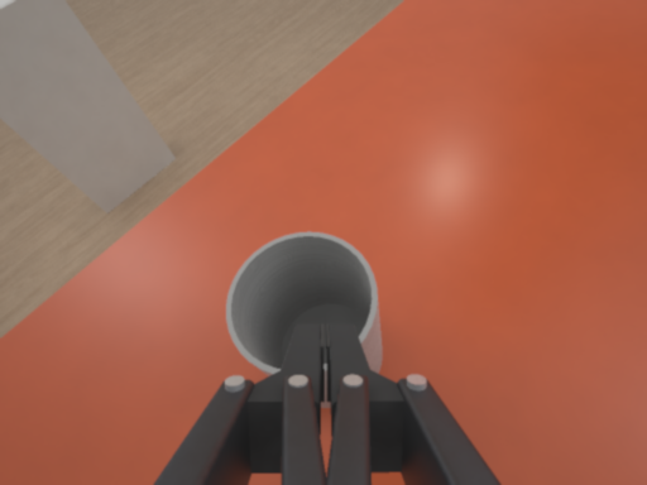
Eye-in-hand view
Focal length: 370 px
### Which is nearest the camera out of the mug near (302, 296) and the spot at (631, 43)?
mug near (302, 296)

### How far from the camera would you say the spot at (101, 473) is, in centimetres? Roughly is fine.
27

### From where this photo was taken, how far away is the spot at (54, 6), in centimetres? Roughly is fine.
107

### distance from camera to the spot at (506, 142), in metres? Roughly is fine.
0.38

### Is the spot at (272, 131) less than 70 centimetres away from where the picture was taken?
yes

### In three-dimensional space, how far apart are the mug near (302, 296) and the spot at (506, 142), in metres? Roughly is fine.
0.27

